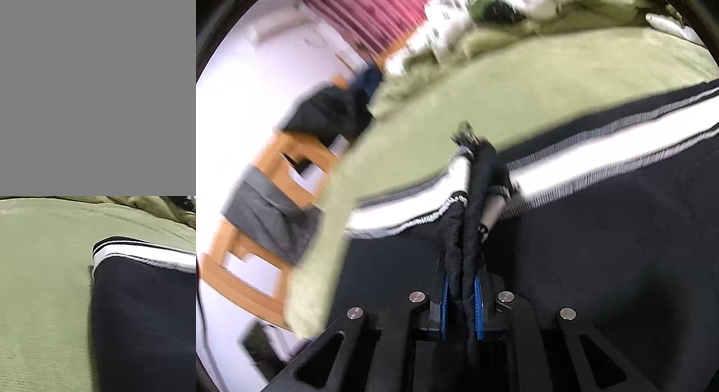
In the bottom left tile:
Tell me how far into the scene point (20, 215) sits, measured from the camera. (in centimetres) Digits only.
49.1
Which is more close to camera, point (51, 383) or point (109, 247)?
point (51, 383)
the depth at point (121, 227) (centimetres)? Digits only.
50.4
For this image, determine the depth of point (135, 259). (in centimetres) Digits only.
23.0
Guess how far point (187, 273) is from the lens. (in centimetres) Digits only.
22.9
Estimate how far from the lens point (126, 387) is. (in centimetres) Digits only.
11.4
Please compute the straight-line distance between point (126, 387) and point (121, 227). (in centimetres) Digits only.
44.6
